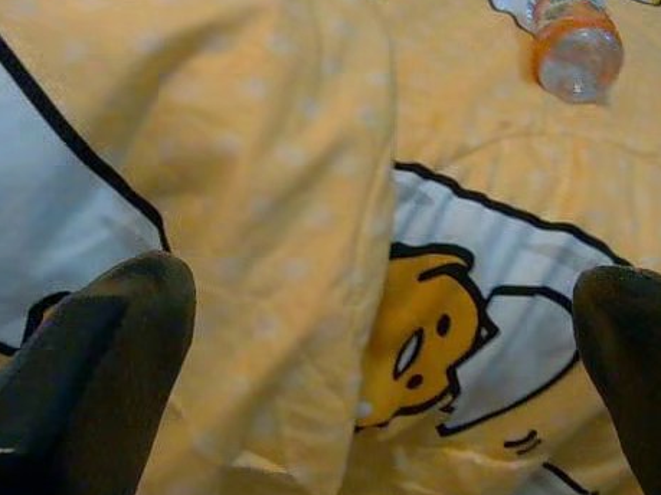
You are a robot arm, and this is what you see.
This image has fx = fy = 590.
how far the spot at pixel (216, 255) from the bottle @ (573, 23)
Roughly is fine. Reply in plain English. I get 31 centimetres.
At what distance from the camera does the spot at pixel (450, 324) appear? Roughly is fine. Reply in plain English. The depth is 33 centimetres.
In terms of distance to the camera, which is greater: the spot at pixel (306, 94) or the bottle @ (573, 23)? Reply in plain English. The bottle @ (573, 23) is more distant.
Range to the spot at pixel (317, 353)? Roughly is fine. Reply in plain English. Around 26 centimetres.
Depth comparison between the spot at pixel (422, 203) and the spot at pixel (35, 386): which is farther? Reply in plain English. It's the spot at pixel (422, 203).
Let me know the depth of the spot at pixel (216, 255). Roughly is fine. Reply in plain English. Roughly 24 centimetres.
